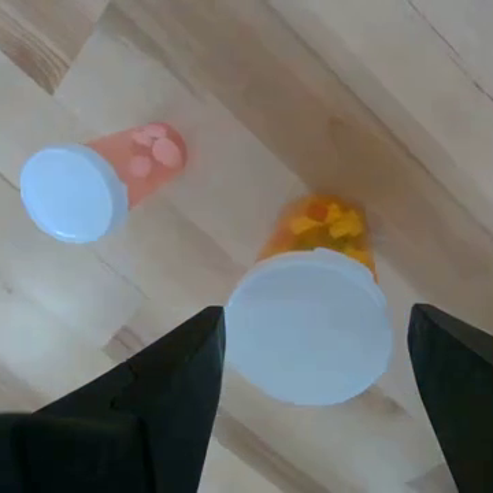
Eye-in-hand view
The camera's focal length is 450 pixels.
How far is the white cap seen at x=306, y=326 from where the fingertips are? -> My estimate: 0.006 metres.
